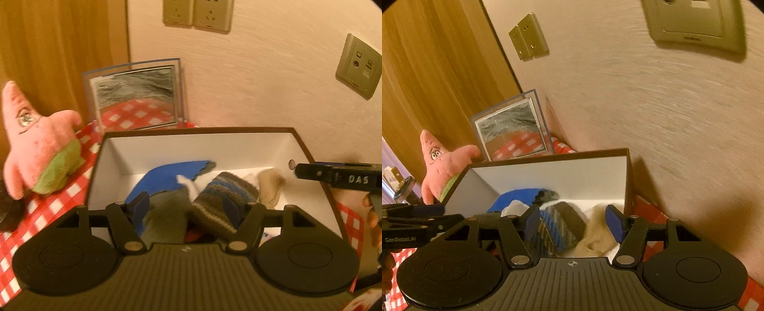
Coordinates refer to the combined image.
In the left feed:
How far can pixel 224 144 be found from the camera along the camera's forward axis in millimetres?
308

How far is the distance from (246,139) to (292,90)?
13.1cm

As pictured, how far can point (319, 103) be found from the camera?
254 millimetres

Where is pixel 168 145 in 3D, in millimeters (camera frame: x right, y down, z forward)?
(-32, -13, 295)

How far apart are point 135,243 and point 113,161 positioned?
0.258 metres

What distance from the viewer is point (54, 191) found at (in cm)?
30.2

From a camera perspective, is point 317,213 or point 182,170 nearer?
point 317,213

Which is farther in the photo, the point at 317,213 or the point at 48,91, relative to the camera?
the point at 48,91

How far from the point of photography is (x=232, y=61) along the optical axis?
0.317 m

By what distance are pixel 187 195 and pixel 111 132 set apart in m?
0.155

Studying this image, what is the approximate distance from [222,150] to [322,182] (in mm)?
186

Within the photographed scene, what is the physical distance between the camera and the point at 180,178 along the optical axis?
0.973ft

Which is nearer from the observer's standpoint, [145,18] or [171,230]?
[171,230]

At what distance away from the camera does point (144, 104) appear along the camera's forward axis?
0.385 m

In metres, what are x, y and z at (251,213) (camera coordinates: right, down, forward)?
(0.034, 0.032, 0.086)

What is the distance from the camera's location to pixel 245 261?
0.164 ft

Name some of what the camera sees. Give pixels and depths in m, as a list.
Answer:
- pink starfish plush (36, 146): 0.233 m
- blue cloth (167, 179): 0.302 m
- beige sock (269, 188): 0.313 m

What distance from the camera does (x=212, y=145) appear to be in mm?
305
